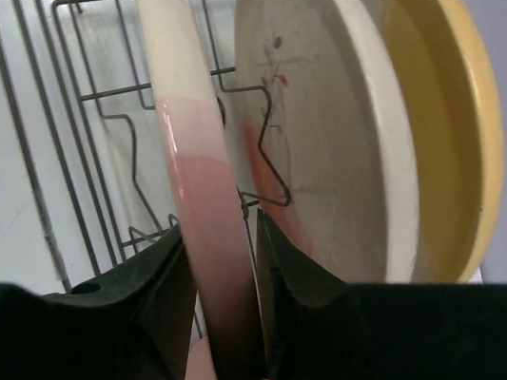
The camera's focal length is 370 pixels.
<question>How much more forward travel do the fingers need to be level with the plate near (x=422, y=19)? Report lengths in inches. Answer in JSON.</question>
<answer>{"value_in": 2.4}</answer>
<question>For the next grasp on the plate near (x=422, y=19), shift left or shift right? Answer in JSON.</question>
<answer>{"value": "right"}</answer>
